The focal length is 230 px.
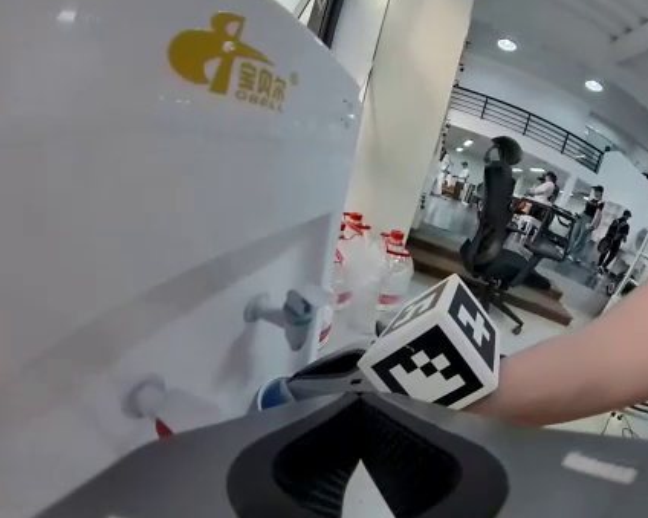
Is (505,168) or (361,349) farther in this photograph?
(505,168)

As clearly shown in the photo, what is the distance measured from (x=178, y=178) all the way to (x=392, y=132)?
122.2 centimetres

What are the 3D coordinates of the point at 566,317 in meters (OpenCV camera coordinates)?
(2.256, 0.498, 1.407)

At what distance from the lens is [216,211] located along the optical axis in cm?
9.4

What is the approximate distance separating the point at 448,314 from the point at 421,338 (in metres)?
0.020

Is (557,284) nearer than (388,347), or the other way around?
(388,347)

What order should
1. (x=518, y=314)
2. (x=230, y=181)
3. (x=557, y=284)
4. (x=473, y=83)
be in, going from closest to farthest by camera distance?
(x=230, y=181) < (x=518, y=314) < (x=557, y=284) < (x=473, y=83)

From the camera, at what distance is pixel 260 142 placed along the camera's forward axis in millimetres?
100

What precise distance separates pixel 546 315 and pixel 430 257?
1278mm

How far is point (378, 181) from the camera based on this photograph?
117.0 cm

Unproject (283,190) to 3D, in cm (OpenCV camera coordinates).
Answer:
(-2.3, -3.9, 13.0)

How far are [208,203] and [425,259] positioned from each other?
2012 mm

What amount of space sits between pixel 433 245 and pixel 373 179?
1134 mm

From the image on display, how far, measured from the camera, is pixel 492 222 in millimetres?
1133

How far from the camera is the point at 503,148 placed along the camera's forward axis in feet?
3.392

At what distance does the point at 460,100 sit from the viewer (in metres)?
4.986

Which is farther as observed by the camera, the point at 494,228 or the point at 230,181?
the point at 494,228

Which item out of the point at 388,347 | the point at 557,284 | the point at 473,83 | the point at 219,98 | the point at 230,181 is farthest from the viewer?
the point at 473,83

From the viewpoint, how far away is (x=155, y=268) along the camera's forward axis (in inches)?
2.98

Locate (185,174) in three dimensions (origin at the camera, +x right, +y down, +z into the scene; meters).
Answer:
(-0.048, -0.029, 0.074)

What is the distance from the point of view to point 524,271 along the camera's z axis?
40.30 inches

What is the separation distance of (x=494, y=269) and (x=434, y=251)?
2.767ft

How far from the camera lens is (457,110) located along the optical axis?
5126 millimetres
